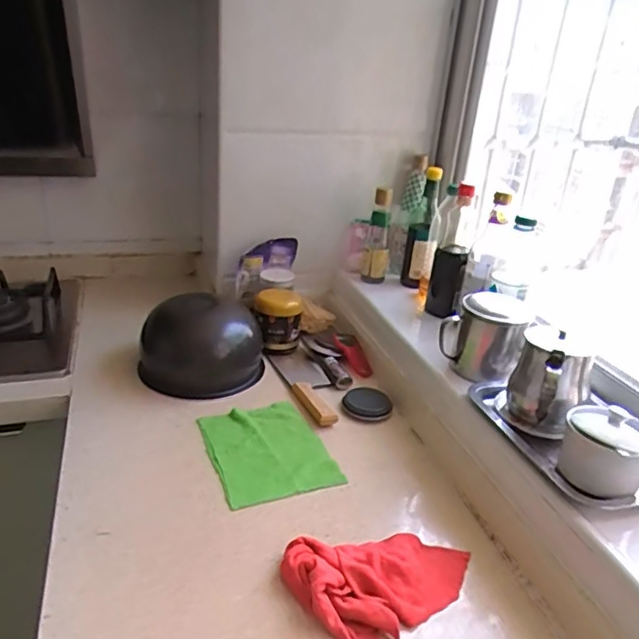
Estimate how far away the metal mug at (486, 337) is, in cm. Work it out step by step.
Endpoints: (440, 323), (531, 323)
True size ~ 13.8 cm
Apparent size = 531 - 440 = 91 px
Focal length ~ 570 px
Depth = focal length * true size / apparent size = 570 * 13.8 / 91 = 86.4 cm
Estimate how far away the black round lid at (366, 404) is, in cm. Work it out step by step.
Endpoints: (341, 404), (393, 404)
True size ~ 8.6 cm
Apparent size = 393 - 341 = 52 px
Depth = focal length * true size / apparent size = 570 * 8.6 / 52 = 94.3 cm
